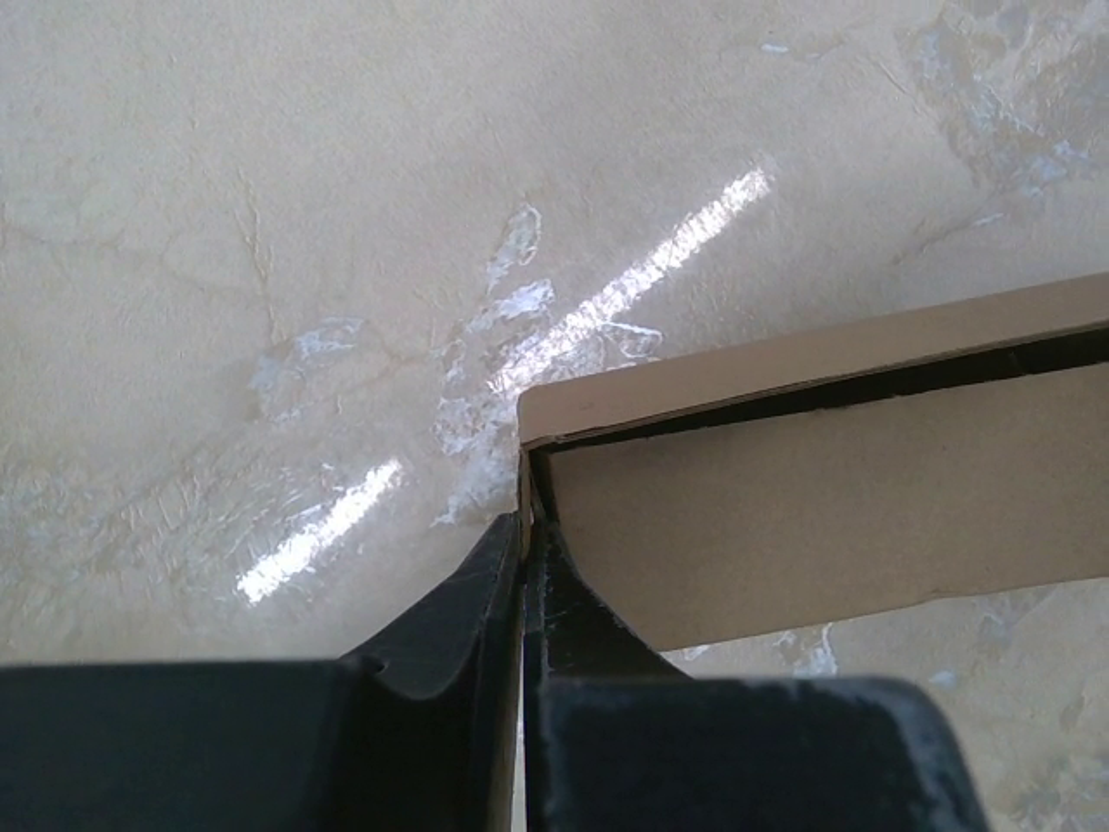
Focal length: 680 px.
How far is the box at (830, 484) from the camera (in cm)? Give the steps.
Actual size ≈ 6.6 cm
Endpoints: (805, 333), (853, 616)
Size in pixels = √((853 − 805)² + (616 − 333)²) = 287 px
Distance = focal length × actual size ÷ size in pixels = 680 × 6.6 ÷ 287 = 15.6 cm
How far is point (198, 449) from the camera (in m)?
0.237
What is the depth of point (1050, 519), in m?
0.151
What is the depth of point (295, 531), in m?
0.238
